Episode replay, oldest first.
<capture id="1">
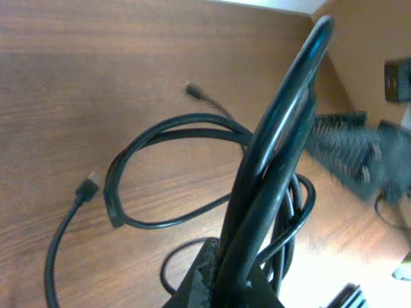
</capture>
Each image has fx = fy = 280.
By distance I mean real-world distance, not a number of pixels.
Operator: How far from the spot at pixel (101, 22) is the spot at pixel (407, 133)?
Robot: Approx. 19.7 in
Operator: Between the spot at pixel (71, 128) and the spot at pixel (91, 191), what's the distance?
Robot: Approx. 3.8 in
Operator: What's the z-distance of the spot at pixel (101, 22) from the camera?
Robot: Approx. 20.0 in
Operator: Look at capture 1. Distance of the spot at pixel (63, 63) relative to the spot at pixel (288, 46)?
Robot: Approx. 22.9 in
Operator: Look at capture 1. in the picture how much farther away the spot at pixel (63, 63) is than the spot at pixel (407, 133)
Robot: Approx. 9.2 in
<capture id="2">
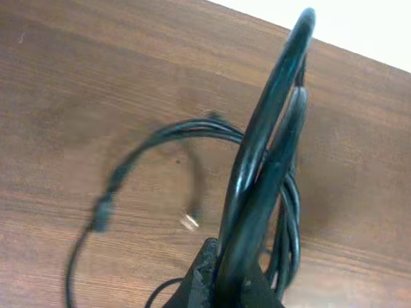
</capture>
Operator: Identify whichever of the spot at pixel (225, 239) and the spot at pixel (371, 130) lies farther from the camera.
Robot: The spot at pixel (371, 130)
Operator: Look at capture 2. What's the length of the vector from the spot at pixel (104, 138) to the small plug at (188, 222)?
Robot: Approx. 6.6 in
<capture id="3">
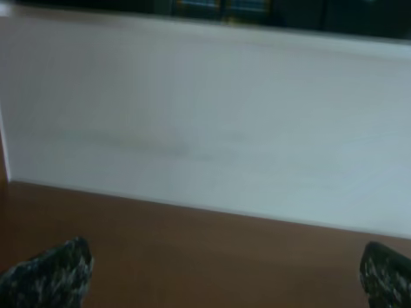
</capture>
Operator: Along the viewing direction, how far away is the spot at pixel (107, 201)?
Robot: Approx. 25.2 in
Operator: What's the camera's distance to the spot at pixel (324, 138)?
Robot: Approx. 21.6 in
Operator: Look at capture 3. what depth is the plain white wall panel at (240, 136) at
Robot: Approx. 22.9 in
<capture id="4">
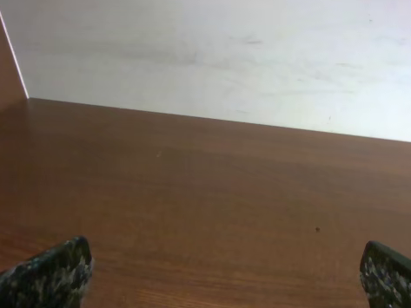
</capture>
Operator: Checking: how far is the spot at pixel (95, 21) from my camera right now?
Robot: Approx. 23.4 in
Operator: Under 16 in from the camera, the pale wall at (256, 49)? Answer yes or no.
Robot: No
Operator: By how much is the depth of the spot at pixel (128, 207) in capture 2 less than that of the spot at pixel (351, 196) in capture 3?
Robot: 7.0 in
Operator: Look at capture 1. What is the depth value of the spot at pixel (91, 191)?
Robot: Approx. 16.2 in
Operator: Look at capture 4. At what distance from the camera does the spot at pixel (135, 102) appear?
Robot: Approx. 26.1 in
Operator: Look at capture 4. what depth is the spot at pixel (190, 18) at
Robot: Approx. 21.6 in
